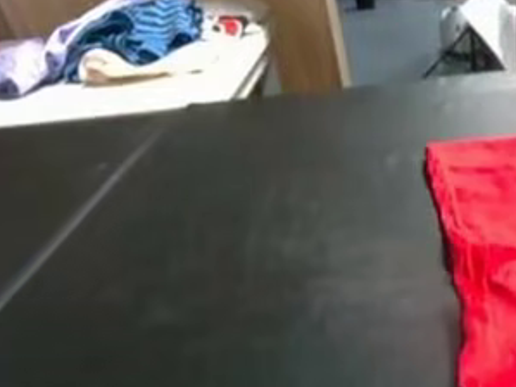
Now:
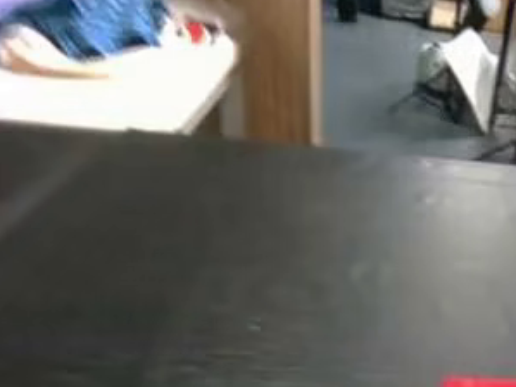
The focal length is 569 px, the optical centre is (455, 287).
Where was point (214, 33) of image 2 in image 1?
[245, 23]
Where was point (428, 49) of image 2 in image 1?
[448, 14]
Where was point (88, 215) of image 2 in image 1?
[177, 163]
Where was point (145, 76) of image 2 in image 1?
[196, 67]
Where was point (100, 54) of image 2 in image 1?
[157, 56]
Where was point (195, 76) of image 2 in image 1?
[237, 58]
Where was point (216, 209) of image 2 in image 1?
[273, 143]
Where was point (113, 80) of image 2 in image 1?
[172, 75]
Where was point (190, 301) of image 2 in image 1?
[266, 201]
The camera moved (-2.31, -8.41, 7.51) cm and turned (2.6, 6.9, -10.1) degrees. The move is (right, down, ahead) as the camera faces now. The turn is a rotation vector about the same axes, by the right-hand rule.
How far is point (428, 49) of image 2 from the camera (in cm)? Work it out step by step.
Same point in image 1: (448, 14)
Lens distortion: small
Corrected for the turn = (448, 14) rotated by (-2.6, -6.9, 10.1) degrees = (425, 41)
Parallax in y = 41 − 49 = -8 px, too small to triangulate
Depth by eye ≈ 365.6 cm
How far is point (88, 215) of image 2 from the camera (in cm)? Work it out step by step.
Same point in image 1: (177, 163)
Lens distortion: small
Corrected for the turn = (177, 163) rotated by (-2.6, -6.9, 10.1) degrees = (117, 127)
Parallax in y = 127 − 215 = -88 px
Pixels from centre = 127 − 287 = -160 px
Depth = (focal length × move down − pixels from centre × move ahead) / parallax = (569 × (-8.41) − (-160) × 7.51) / (-88) = (-4785.29 − (-1201.6)) / (-88) = -3583.69 / (-88) = 40.7 cm
